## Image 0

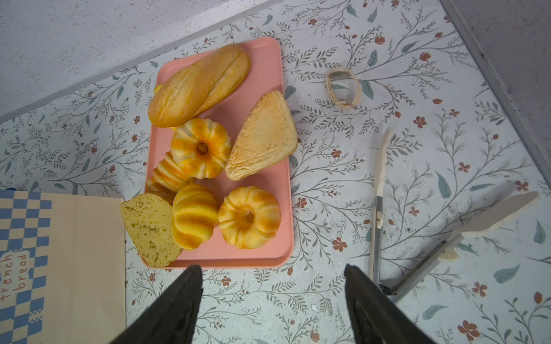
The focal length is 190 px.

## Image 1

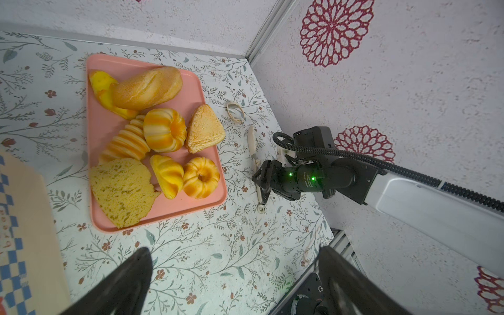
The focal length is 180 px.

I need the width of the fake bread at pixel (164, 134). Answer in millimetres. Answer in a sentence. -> A gripper closing on the fake bread at pixel (164, 134) needs an opening of about 85 mm.
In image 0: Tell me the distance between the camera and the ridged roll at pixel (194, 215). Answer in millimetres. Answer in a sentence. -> The depth of the ridged roll at pixel (194, 215) is 261 mm.
